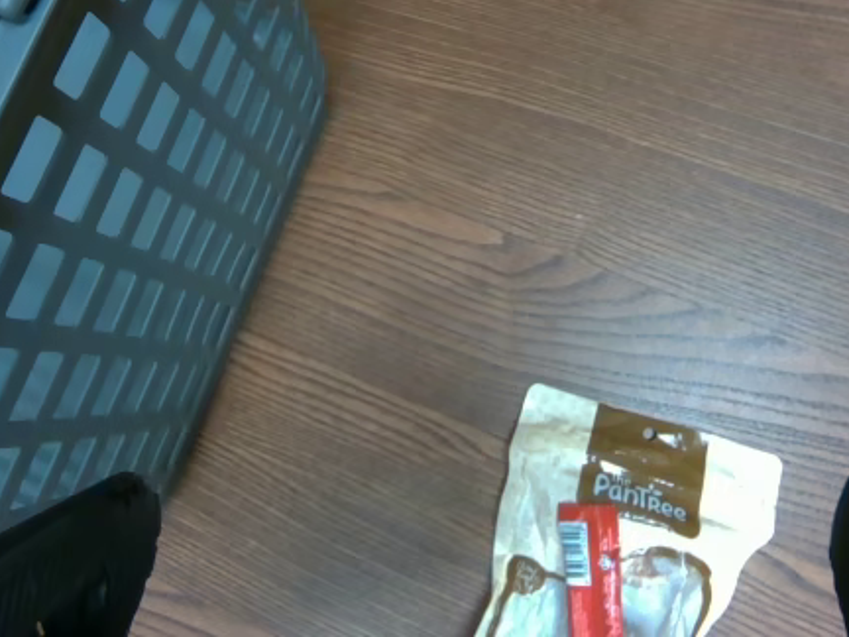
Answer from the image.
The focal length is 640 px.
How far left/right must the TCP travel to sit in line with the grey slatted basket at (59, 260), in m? 0.144 to the left
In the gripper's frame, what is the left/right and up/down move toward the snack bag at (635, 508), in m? 0.085 to the right / 0.197 down
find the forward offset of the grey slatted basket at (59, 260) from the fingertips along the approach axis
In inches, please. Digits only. 5.0
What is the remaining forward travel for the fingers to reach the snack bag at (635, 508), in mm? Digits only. 194
